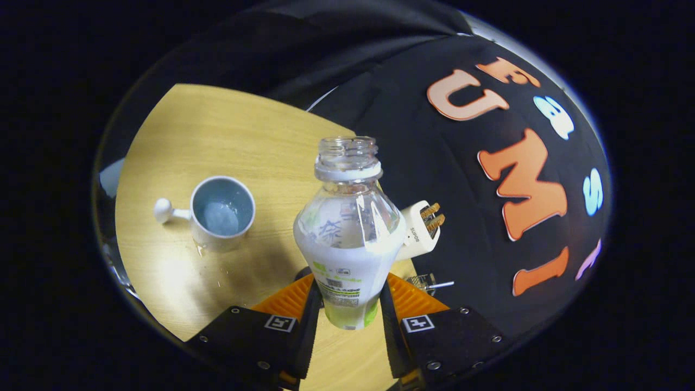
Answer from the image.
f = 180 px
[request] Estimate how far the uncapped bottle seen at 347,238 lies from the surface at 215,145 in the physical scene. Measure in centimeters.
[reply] 32.6 centimetres
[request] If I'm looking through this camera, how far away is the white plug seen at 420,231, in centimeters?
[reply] 33.8 centimetres
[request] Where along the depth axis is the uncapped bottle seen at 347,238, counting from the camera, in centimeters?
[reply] 7.7 centimetres
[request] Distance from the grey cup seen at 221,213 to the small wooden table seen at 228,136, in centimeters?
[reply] 18.6 centimetres
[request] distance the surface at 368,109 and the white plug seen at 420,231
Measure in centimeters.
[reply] 70.8 centimetres
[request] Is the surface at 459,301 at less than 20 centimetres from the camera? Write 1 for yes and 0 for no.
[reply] 0
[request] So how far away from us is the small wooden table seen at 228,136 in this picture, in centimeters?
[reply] 26.6 centimetres
